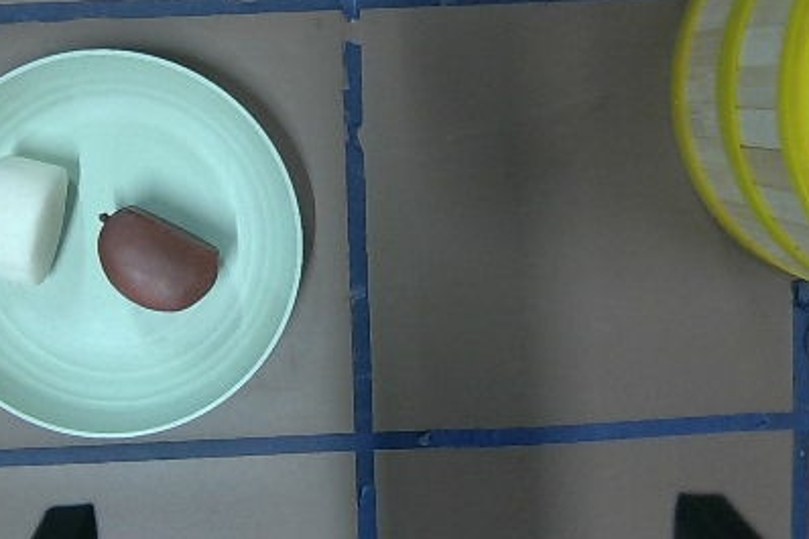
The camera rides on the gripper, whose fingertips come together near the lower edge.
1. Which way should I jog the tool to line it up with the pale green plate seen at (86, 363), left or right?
Left.
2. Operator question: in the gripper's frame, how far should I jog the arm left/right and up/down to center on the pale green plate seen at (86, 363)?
Left: 13.4 cm, then down: 7.5 cm.
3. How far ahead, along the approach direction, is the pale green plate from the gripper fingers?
34.1 cm.
